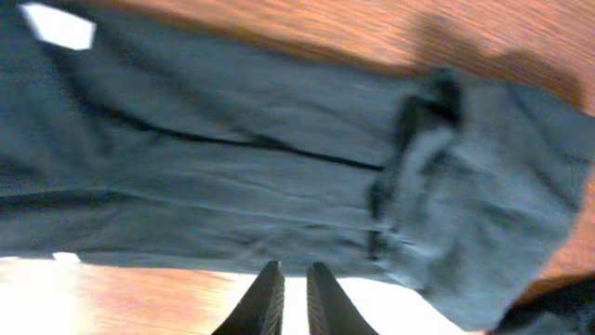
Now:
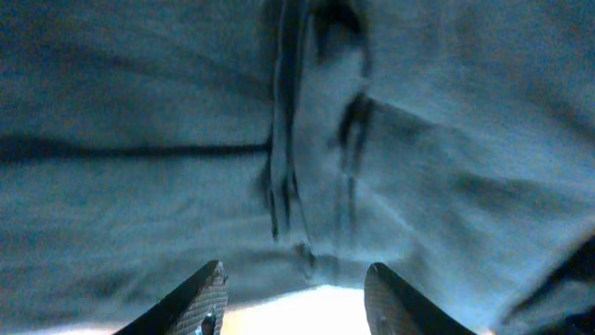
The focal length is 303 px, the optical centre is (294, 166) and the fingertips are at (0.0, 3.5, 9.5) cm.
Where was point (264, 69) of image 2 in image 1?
[392, 127]
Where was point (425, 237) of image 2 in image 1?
[462, 236]
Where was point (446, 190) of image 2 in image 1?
[477, 209]
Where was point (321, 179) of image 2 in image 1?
[410, 192]
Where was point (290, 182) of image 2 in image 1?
[391, 191]
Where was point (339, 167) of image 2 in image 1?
[423, 187]
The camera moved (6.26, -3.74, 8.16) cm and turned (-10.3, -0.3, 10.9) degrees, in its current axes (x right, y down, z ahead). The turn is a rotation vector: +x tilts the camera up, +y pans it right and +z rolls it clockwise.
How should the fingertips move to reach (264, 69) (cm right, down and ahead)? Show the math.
In image 1: (392, 127)
Lens distortion: small
Corrected for the turn = (392, 127) rotated by (10.3, 0.3, -10.9) degrees = (383, 51)
Parallax in x = 383 - 264 = 119 px
Pixels from centre = 383 - 294 = 89 px
Depth = (focal length · move right - pixels from centre · move ahead) / parallax = (303 · 6.26 - 89 · 8.16) / 119 = (1896.78 - 726.24) / 119 = 1170.54 / 119 = 9.8 cm
Right of the camera = (x - centre x) · depth / focal length = (264 - 294) · 9.8 / 303 = -1.0 cm
Down from the camera = (y - centre y) · depth / focal length = (69 - 166) · 9.8 / 303 = -3.1 cm
From the fingertips = (right, down, depth) - fingertips = (-1.0, -3.1, 9.8) - (0.0, 3.5, 9.5) = (-1.0, -6.6, 0.3) cm
Would closing now pinch that exact spot? no
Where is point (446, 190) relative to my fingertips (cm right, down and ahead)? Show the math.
In image 1: (477, 209)
Lens distortion: small
Corrected for the turn = (477, 209) rotated by (10.3, 0.3, -10.9) degrees = (479, 119)
Parallax in y = 119 - 190 = -71 px
Pixels from centre = 119 - 166 = -47 px
Depth = (focal length · move down - pixels from centre · move ahead) / parallax = (303 · (-3.74) - (-47) · 8.16) / (-71) = (-1133.22 - (-383.52)) / (-71) = -749.7 / (-71) = 10.6 cm
Right of the camera = (x - centre x) · depth / focal length = (446 - 294) · 10.6 / 303 = 5.3 cm
Down from the camera = (y - centre y) · depth / focal length = (190 - 166) · 10.6 / 303 = 0.8 cm
From the fingertips = (right, down, depth) - fingertips = (5.3, 0.8, 10.6) - (0.0, 3.5, 9.5) = (5.3, -2.7, 1.1) cm
Would closing now pinch that exact spot? no
